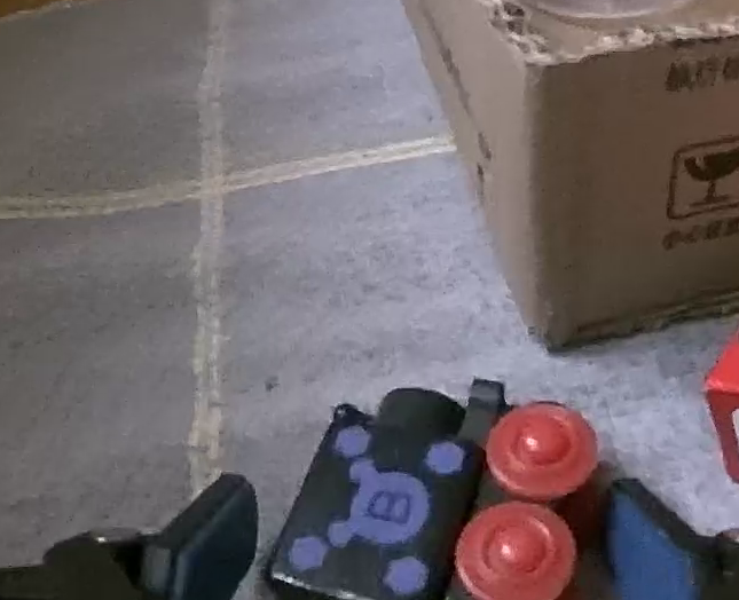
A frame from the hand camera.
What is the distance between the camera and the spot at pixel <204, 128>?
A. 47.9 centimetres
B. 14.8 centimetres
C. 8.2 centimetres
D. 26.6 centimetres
D
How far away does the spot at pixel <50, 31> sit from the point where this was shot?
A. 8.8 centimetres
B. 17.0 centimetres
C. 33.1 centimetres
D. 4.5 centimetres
C
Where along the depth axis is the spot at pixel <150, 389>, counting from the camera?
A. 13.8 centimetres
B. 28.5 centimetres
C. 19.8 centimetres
C
